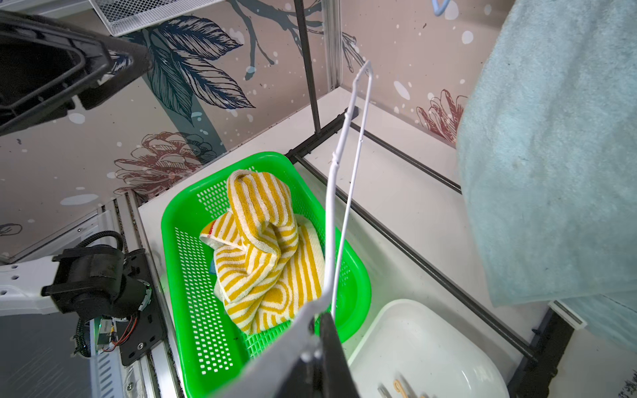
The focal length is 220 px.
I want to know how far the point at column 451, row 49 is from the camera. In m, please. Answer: About 0.501 meters
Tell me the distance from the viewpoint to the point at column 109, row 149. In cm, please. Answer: About 53.7 centimeters
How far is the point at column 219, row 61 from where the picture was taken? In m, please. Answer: About 0.582 meters
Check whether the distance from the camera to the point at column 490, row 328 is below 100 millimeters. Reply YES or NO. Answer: NO
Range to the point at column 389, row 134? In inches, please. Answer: About 24.4 inches
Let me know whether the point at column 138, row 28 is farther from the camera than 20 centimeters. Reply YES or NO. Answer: YES
